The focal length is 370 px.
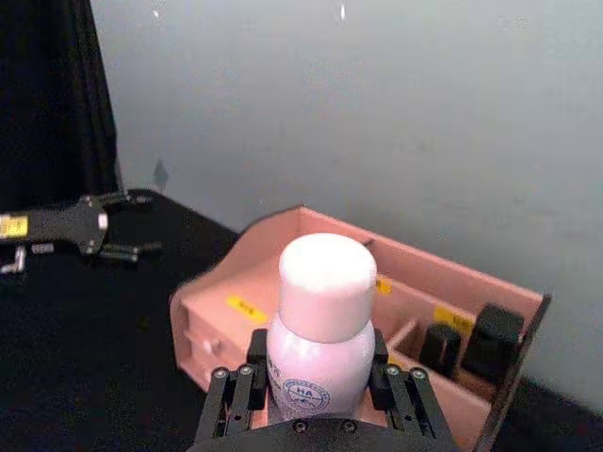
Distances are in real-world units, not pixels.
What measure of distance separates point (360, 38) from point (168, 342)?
1.381 feet

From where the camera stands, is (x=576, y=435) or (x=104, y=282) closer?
(x=576, y=435)

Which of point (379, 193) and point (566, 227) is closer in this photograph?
point (566, 227)

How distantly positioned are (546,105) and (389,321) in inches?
9.60

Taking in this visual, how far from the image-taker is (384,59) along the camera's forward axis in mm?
425

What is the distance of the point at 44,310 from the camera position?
0.46 metres

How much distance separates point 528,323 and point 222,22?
58.3 cm

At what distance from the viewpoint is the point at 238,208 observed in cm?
69.4

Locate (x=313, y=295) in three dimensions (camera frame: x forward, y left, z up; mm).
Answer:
(114, -4, -21)

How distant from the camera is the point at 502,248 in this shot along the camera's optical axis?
395 mm

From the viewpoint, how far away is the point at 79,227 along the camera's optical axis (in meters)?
0.38

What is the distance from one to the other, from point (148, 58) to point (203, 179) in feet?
0.91

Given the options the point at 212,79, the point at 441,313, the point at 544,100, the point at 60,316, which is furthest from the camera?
the point at 212,79

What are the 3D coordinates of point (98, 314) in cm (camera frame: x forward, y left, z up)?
(46.2, 25.2, -11.2)

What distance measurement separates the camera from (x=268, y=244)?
17.22 inches

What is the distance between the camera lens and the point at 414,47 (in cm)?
39.9

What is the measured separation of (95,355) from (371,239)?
32.4 cm

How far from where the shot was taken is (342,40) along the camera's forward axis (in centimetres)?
45.4

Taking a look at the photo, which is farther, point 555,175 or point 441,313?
point 555,175

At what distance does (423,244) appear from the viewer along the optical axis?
458 millimetres

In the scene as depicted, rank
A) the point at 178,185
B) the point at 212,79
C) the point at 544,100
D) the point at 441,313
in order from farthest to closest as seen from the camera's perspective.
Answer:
the point at 178,185 > the point at 212,79 > the point at 544,100 > the point at 441,313

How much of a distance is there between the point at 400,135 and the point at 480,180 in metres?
0.10

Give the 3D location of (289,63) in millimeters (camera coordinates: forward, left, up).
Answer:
(519, 13, 229)
